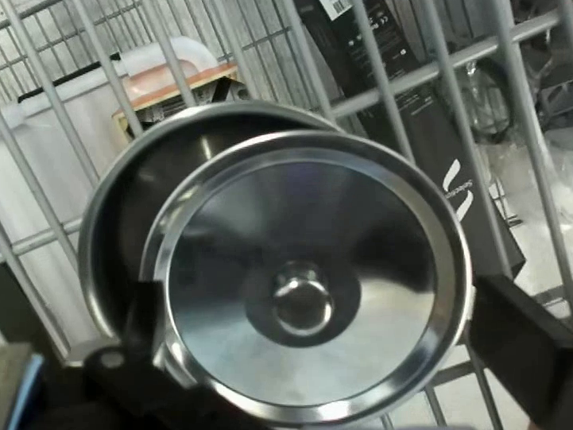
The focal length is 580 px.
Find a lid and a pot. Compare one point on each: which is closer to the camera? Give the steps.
Lid: pixel (296, 231), depth: about 16.1 cm
Pot: pixel (117, 222), depth: about 18.9 cm
Depths: 16.1 < 18.9
Closer to the camera: lid
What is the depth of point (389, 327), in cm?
16.3
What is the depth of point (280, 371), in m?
0.168
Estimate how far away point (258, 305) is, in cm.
16.5
